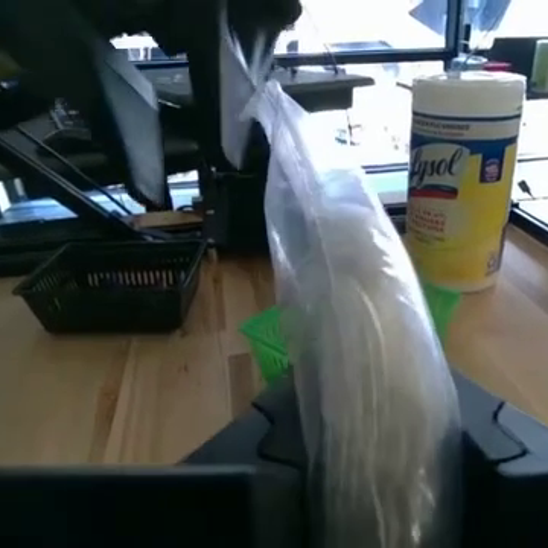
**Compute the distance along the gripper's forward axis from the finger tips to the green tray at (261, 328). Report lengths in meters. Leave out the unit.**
0.245

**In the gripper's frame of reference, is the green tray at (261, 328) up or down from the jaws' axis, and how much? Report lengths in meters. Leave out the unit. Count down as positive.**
0.115

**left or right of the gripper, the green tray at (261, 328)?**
left

